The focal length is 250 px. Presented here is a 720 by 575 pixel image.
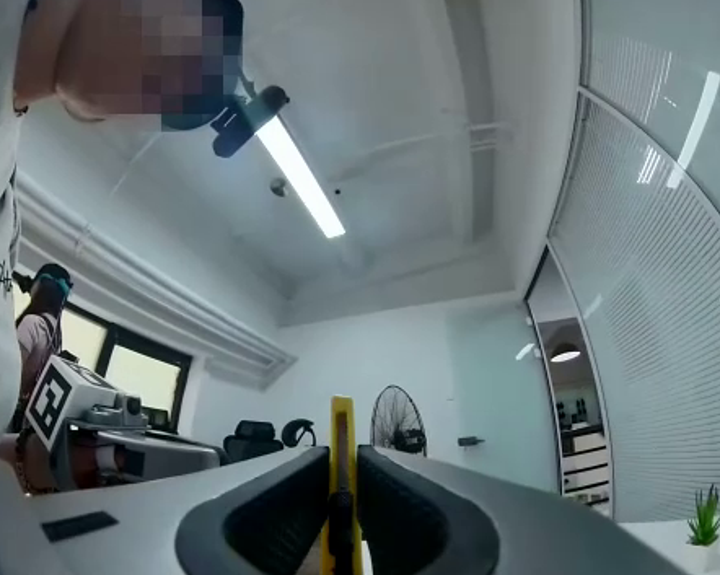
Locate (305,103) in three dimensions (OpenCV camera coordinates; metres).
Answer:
(-0.444, -1.610, 1.901)

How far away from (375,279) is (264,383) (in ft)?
6.777

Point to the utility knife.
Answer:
[339, 500]

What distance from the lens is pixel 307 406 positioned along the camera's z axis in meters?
2.625

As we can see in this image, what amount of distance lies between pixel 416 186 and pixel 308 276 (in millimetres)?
2000

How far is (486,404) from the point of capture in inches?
78.55

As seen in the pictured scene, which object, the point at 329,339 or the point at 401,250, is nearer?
the point at 329,339

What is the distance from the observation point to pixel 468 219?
2.844 metres

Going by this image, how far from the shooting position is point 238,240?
3020mm

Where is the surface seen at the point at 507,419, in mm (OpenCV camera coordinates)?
(1365, 1150, 1857)

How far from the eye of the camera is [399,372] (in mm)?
2474

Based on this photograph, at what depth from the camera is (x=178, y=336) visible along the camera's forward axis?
6.958 feet

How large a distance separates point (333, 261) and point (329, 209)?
1421 mm

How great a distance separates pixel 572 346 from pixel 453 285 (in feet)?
4.661

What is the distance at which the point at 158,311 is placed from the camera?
1903 millimetres

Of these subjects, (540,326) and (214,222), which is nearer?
(540,326)

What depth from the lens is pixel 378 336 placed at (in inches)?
110.58

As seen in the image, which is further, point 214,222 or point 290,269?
point 290,269
